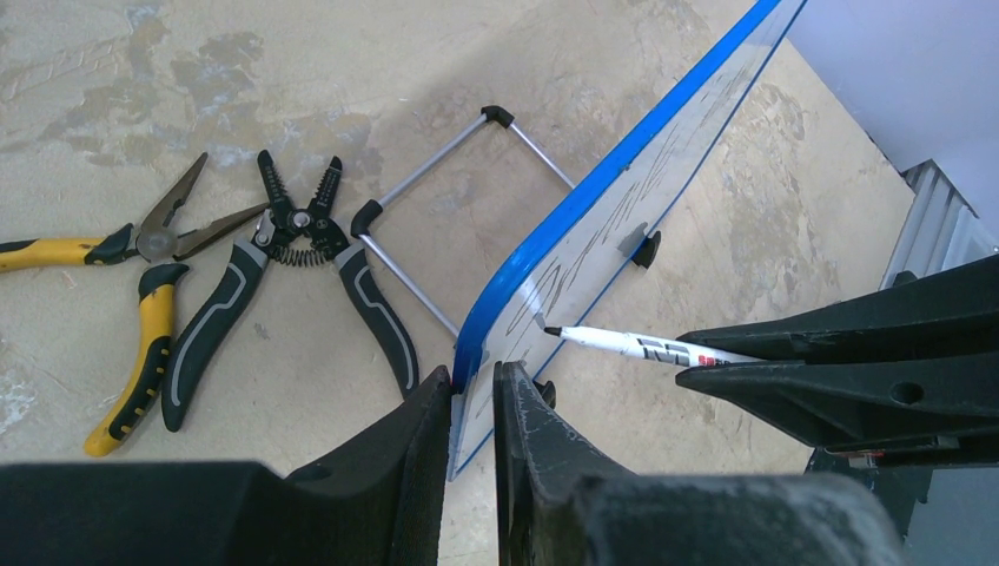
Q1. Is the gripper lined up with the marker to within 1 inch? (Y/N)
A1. N

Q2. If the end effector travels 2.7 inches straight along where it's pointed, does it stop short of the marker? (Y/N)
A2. N

